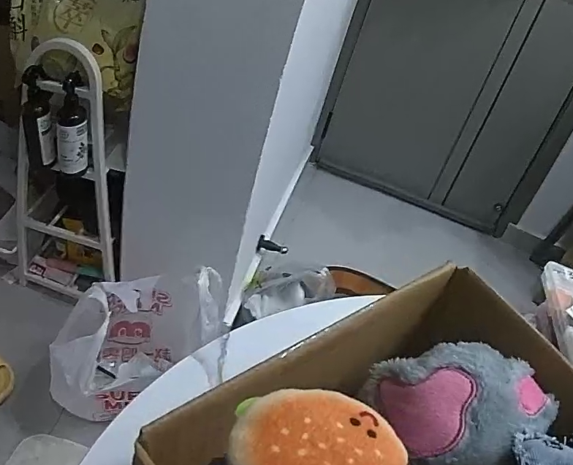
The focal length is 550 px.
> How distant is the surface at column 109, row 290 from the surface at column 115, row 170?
23.6 cm.
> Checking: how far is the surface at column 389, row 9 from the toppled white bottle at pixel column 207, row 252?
Not in this picture.
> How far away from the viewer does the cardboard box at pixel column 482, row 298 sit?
27.8 cm.
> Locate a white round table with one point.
column 183, row 379
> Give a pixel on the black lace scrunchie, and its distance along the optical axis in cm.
Not visible.
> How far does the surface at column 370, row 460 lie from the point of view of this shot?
12.4 cm.
